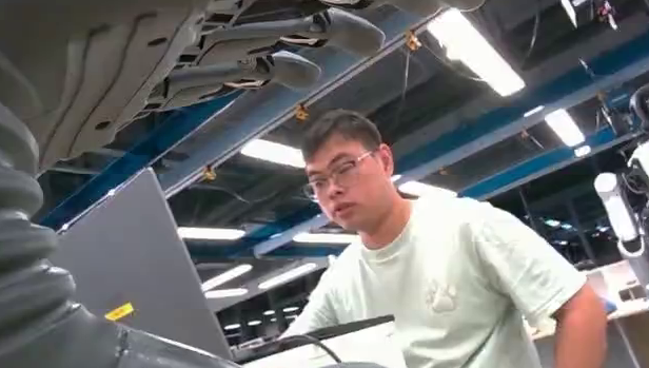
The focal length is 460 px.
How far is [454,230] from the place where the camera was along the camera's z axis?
0.91m

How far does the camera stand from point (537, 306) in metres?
0.78

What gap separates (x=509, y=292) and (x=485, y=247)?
0.10 m

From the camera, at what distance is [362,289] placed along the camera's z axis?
3.326 ft

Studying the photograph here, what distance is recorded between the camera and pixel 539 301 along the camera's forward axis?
77.6cm

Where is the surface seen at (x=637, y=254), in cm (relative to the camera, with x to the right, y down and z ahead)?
(144.7, 32.3, 191.6)

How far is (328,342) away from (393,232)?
0.48 meters

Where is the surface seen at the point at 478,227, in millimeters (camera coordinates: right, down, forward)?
(313, 87, 886)

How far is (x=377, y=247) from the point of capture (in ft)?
3.32

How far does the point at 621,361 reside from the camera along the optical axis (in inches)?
103.54

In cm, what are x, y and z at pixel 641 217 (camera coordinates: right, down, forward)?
(151.7, 15.8, 199.7)

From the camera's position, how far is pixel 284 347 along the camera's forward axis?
52.3 centimetres

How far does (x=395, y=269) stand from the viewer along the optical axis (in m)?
0.96

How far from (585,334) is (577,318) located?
0.096ft

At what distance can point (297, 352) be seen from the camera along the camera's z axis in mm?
513
